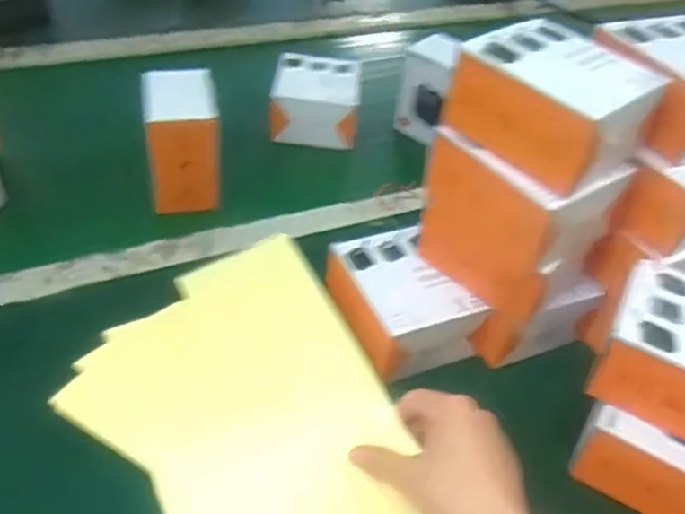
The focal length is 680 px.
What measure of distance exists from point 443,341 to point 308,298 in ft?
0.460

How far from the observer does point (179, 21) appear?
4.032 feet

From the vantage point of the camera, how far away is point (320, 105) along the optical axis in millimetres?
797

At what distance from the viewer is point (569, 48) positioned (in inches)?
18.74

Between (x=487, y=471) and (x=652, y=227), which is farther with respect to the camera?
(x=652, y=227)

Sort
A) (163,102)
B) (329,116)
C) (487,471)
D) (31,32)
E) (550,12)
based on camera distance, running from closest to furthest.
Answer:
(487,471) < (163,102) < (329,116) < (31,32) < (550,12)

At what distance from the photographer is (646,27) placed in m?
0.526

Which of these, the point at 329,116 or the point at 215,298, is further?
the point at 329,116

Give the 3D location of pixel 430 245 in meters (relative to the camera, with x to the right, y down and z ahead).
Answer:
(0.074, -0.010, 0.568)

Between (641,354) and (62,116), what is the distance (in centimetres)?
66.5

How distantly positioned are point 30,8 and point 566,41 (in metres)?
0.795

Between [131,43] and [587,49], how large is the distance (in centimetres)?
75.2

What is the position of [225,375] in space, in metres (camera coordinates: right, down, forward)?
(-0.102, 0.104, 0.594)

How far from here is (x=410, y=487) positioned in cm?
44.8

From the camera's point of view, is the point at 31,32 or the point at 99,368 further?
the point at 31,32

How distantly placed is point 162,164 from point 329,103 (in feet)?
0.748

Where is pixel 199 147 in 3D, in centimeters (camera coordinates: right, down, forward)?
(-14.5, -11.1, 68.5)

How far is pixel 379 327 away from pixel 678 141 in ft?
0.856

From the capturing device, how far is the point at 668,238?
0.508 meters

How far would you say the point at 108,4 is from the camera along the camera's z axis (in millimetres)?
1294

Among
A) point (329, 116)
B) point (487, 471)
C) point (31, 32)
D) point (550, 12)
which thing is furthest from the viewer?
point (550, 12)

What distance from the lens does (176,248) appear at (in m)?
0.663

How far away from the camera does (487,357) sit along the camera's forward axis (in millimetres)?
585
